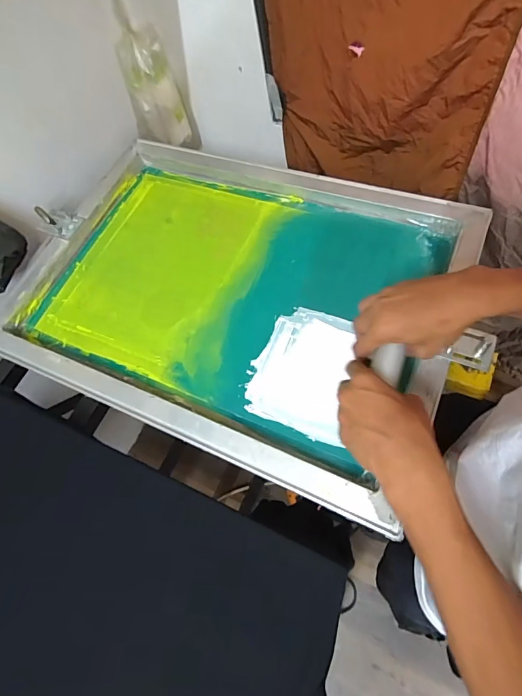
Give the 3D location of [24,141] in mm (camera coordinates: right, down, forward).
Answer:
(-467, -415, 798)

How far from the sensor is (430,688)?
101.7cm

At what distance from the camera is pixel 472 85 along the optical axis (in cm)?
59.9

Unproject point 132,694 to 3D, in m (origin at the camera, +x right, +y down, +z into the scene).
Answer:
(-0.134, 0.366, 0.447)

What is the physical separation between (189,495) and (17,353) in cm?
33.7

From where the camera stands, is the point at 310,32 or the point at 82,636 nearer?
the point at 82,636

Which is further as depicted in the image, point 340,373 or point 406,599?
point 406,599

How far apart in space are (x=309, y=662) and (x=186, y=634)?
5.97 inches

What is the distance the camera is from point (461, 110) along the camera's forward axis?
642mm

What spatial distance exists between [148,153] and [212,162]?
0.145 meters

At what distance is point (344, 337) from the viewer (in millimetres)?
535

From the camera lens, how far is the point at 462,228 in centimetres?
54.2

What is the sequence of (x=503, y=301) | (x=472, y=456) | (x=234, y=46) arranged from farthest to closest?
(x=234, y=46), (x=472, y=456), (x=503, y=301)

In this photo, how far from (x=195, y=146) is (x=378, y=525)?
3.293 ft

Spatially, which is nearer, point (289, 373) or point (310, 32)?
point (289, 373)

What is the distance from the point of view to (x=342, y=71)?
0.680m

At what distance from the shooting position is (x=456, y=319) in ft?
1.081

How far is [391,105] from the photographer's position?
2.209ft

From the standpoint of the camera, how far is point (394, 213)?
23.23 inches

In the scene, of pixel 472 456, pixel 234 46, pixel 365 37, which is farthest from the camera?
pixel 234 46

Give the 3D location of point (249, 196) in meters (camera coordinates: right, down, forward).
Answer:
(-0.018, -0.271, 0.683)

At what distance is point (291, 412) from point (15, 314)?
0.478 metres

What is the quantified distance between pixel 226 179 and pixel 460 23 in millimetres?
424
